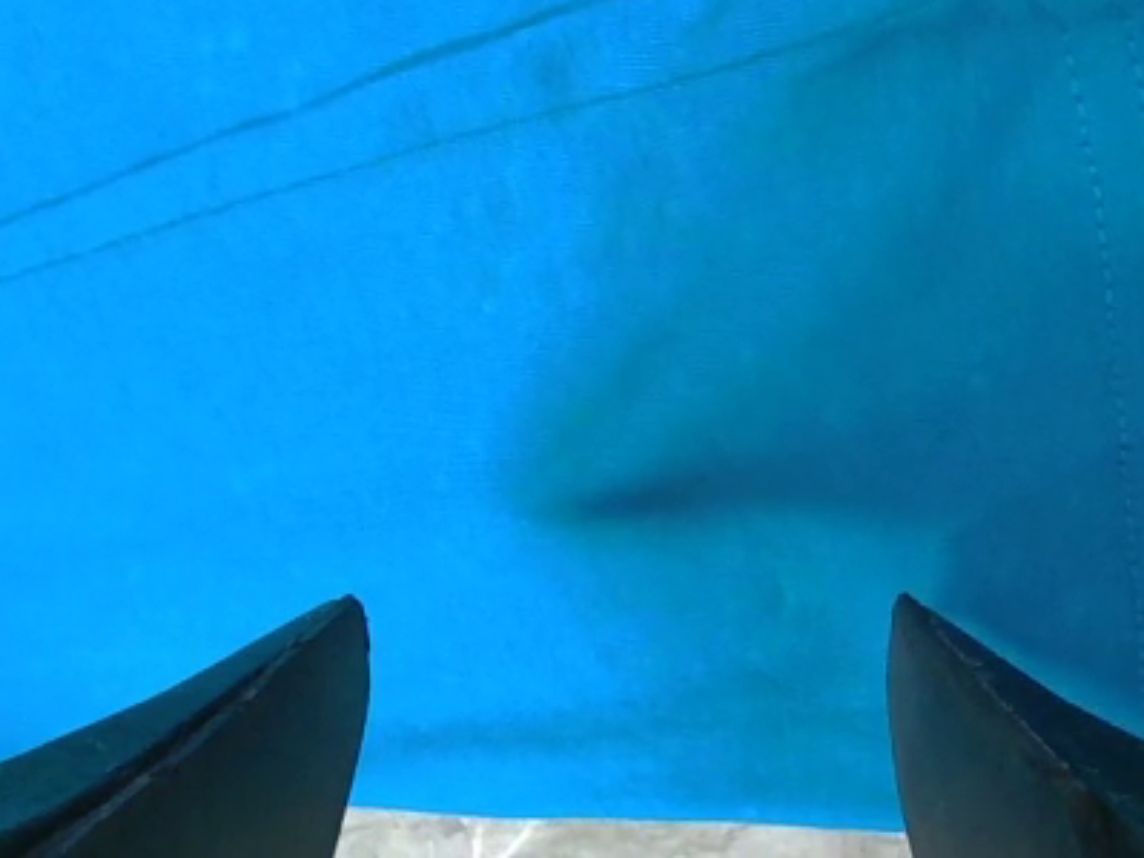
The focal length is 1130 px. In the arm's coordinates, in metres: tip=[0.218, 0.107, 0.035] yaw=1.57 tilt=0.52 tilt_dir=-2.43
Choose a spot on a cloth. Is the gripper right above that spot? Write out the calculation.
Cloth: pixel (623, 245)
Where the gripper would land: (692, 533)
Offset right in the image ≈ -0.010 m
Offset up in the image ≈ 0.044 m
Image right, in the arm's axes = (cos(yaw), sin(yaw)) = (cos(1.57), sin(1.57)) = (0.001, 1.000)
Image up, in the arm's axes = (-sin(yaw), cos(yaw)) = (-1.000, 0.001)
Move = offset right · image right + offset up · image up = -0.010 · (0.001, 1.000) + 0.044 · (-1.000, 0.001) = (-0.044, -0.010) m
Target = tip + move = (0.218, 0.107) + (-0.044, -0.010) = (0.174, 0.097) m
Distance to move = √((-0.044)² + (-0.010)²) = 0.045 m
Lined up (within 0.02 m)? 0.045 ≥ 0.02, so no
